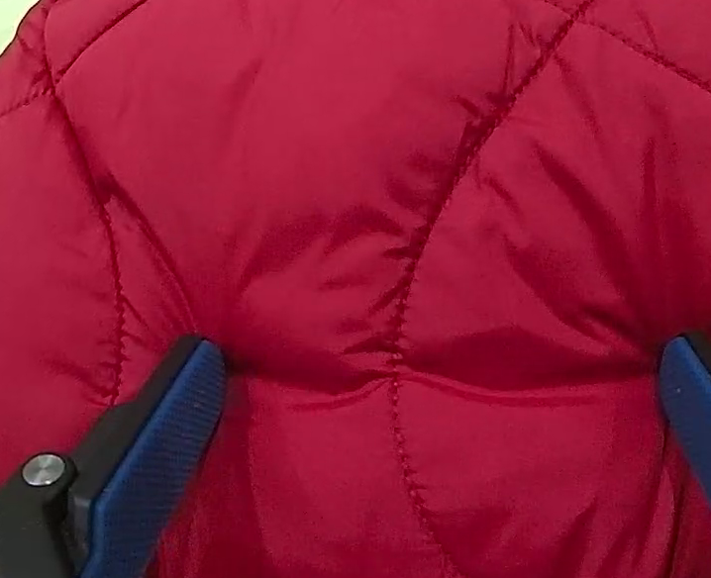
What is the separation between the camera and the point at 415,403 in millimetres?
109

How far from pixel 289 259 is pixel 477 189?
1.50 inches

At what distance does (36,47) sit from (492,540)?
18.5 centimetres

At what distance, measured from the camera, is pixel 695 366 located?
9.2cm

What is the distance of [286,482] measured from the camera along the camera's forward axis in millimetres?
110

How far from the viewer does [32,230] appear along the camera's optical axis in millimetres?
128

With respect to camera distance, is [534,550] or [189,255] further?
[189,255]

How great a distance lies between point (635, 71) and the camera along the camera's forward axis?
0.357 feet

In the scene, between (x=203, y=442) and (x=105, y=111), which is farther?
(x=105, y=111)

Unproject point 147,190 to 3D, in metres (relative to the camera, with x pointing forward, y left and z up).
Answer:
(0.126, 0.045, 0.020)

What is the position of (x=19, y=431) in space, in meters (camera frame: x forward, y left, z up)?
(0.112, 0.070, -0.032)

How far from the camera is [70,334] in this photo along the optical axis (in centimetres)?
12.1

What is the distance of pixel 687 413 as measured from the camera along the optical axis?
0.303 feet

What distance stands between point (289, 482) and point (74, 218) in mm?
74

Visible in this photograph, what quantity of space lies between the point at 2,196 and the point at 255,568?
105mm

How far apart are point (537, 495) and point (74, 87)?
14.3 cm

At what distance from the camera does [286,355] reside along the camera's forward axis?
0.116 meters

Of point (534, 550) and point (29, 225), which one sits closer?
point (534, 550)

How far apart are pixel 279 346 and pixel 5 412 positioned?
0.063 meters

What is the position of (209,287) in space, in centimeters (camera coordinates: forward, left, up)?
(12.1, 2.9, 0.0)

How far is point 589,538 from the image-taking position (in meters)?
0.097
